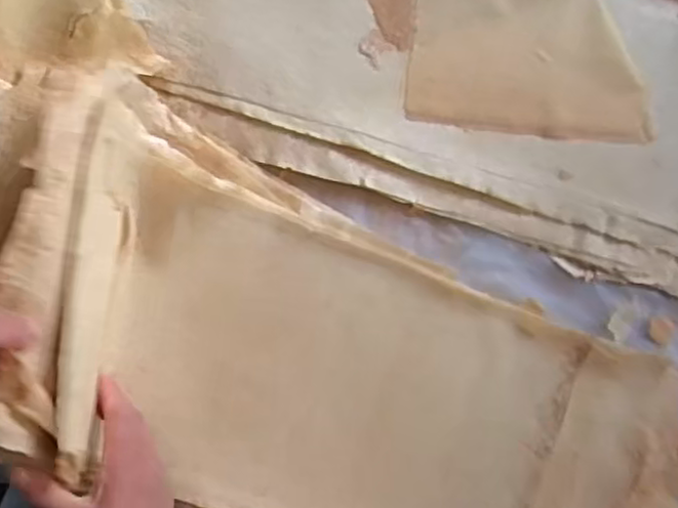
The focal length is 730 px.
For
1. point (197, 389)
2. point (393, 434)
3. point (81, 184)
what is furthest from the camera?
point (393, 434)

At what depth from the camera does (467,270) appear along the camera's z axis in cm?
78.1

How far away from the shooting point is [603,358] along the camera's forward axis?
2.501 ft

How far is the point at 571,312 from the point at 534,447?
14.4 cm

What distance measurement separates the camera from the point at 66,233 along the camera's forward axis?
1.596ft

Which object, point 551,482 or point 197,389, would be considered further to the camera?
point 551,482

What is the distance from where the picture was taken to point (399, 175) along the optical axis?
71.6 cm

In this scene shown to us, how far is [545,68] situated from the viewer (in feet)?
2.46

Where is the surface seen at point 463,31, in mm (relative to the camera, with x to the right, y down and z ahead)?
(114, -215, 718)

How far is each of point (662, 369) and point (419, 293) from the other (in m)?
0.25

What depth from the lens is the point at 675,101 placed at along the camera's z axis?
0.81 meters

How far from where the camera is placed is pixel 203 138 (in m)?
0.62

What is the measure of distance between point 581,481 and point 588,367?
108 mm

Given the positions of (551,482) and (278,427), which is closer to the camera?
(278,427)

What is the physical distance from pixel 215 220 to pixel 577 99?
38.4 centimetres

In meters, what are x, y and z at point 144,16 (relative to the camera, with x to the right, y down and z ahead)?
(-0.172, -0.210, 0.614)

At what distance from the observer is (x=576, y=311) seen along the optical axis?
2.655 feet

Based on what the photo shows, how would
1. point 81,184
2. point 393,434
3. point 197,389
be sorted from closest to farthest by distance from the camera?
1. point 81,184
2. point 197,389
3. point 393,434

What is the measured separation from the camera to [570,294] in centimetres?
80.1

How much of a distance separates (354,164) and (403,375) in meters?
0.20

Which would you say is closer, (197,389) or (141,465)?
(141,465)

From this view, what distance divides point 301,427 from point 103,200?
0.927 feet

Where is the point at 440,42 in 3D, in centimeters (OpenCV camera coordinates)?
(9.2, -20.2, 71.0)
